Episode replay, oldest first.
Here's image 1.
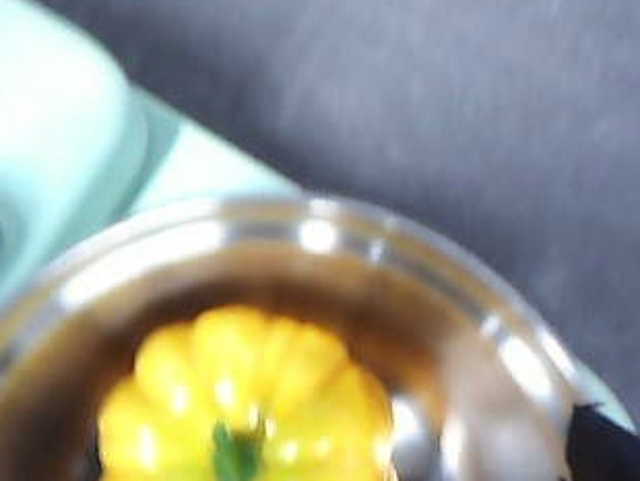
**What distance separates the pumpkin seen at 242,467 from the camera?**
0.227 m

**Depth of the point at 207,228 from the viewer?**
0.207 m

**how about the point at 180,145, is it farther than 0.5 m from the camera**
No

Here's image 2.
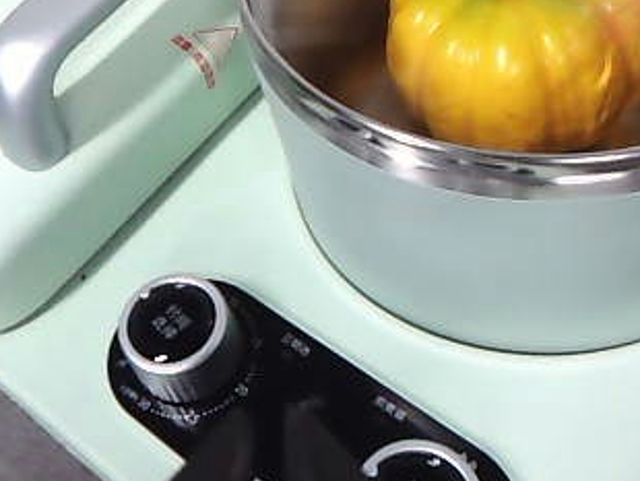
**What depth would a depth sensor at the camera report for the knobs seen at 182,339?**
0.263 m

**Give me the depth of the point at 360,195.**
0.236 m

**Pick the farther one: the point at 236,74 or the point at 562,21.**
The point at 236,74

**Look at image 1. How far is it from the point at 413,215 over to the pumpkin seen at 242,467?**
0.154 m

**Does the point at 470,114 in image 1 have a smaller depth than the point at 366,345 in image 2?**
No

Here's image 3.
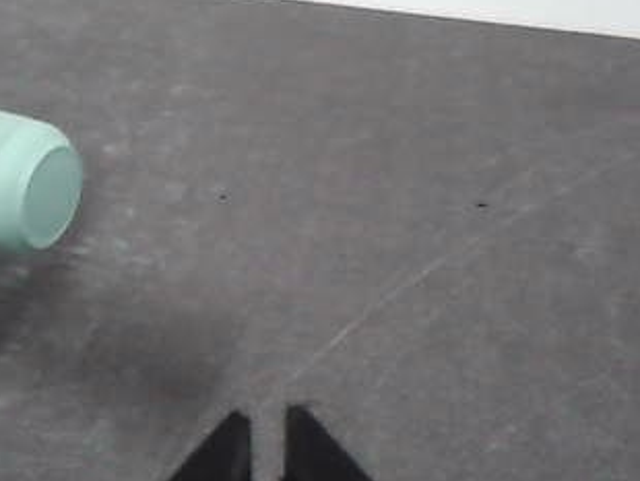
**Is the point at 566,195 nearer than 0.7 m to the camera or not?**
Yes

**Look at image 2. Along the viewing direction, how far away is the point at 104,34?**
0.298 m

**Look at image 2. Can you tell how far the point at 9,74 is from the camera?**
0.268 m

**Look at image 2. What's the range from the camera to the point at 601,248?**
0.221 m

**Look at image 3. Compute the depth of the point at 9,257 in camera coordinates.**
0.377 m

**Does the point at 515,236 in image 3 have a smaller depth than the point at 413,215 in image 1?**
No

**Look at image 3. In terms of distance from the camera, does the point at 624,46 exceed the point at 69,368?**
Yes

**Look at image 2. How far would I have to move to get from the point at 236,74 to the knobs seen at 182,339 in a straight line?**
0.104 m

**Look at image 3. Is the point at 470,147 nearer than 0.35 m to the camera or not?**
No

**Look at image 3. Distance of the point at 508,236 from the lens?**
0.442 m

